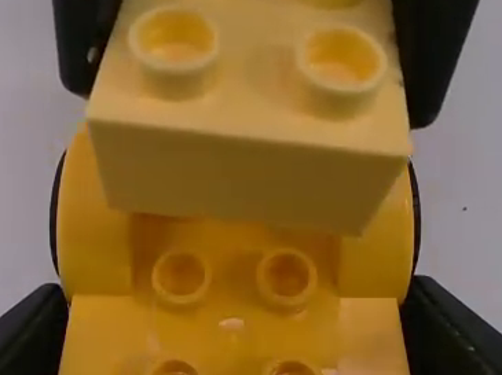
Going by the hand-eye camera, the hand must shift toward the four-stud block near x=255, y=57 up.
